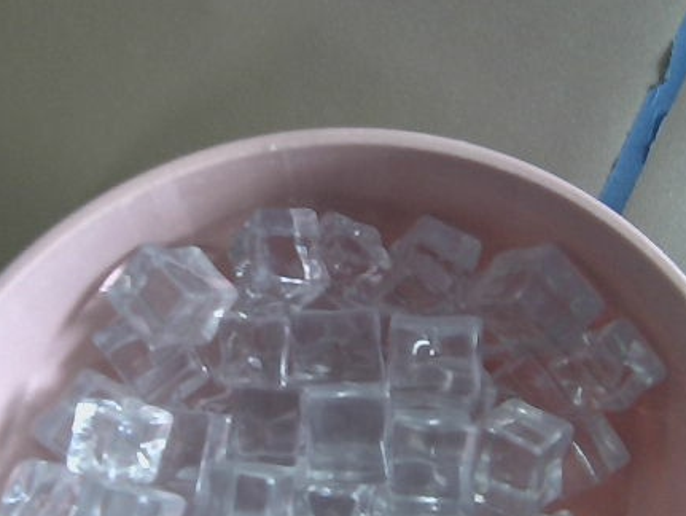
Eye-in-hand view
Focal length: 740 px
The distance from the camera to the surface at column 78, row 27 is 9.6 inches.
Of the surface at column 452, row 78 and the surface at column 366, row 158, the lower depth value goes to the surface at column 366, row 158.
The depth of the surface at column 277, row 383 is 7.7 inches.
